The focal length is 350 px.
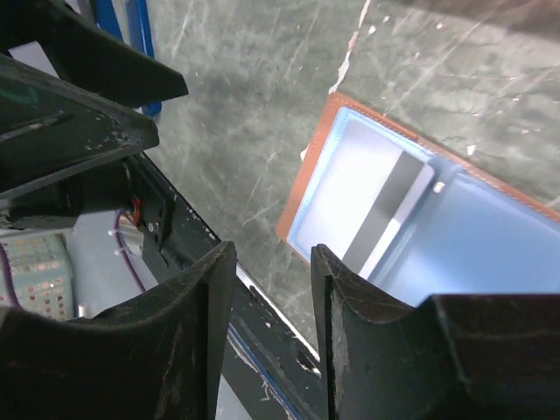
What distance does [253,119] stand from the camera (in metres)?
0.256

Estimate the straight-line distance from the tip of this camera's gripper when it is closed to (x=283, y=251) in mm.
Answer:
102

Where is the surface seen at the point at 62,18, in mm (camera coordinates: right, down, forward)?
(-130, -110, 198)

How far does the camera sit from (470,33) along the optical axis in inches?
5.79

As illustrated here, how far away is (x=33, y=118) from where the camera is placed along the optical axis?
0.139 metres

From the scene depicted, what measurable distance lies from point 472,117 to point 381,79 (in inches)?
2.01

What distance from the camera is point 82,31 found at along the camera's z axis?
0.203m

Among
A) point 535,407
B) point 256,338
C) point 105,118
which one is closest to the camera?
point 535,407

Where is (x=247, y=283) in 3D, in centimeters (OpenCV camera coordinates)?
(-3.3, 6.3, 28.7)

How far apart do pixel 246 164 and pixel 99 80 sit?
0.112 metres

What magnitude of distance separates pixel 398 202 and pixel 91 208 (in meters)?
0.339

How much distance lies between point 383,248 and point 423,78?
86 mm

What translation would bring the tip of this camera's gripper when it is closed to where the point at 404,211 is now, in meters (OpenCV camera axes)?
(0.061, -0.015, 0.020)

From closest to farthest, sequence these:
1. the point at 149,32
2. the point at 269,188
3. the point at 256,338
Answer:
the point at 269,188 < the point at 256,338 < the point at 149,32

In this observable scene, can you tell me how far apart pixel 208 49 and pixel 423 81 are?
19.1 centimetres

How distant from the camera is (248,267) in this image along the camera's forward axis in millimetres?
284

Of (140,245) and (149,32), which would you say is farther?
(140,245)

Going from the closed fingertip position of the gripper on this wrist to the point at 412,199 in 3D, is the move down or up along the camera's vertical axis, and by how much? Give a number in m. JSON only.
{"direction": "up", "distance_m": 0.021}

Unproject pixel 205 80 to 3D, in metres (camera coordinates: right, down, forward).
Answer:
(-0.070, -0.108, 0.293)

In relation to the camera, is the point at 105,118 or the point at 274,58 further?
the point at 274,58

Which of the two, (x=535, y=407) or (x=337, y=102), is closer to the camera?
(x=535, y=407)

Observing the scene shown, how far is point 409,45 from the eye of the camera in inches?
6.53

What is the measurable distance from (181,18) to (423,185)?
10.56 inches

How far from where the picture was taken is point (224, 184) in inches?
11.51

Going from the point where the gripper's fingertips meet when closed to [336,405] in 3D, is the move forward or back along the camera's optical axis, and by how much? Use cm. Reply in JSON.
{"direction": "back", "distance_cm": 6.8}

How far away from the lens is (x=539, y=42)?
5.15 inches

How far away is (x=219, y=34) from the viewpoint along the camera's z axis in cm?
27.1
